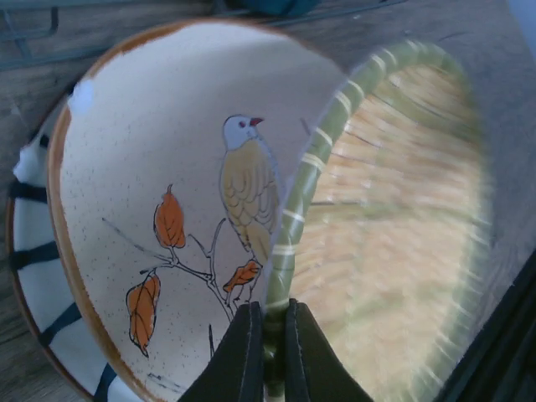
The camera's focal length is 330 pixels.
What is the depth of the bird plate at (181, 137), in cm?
14.6
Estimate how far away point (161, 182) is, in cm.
15.0
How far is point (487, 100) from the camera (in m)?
0.376
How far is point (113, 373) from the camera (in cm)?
13.2
